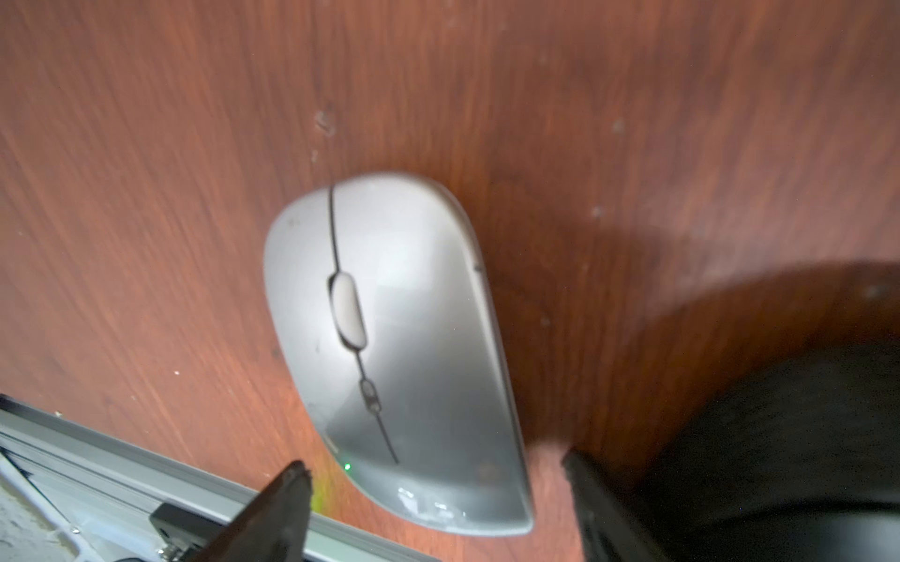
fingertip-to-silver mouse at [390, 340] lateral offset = Left: 1.2 centimetres.
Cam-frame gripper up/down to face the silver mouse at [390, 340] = Up.
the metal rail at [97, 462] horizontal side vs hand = Left.
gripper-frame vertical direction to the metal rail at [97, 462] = Down.
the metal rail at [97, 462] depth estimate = 22.1 centimetres.
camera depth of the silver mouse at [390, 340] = 7.2 centimetres.
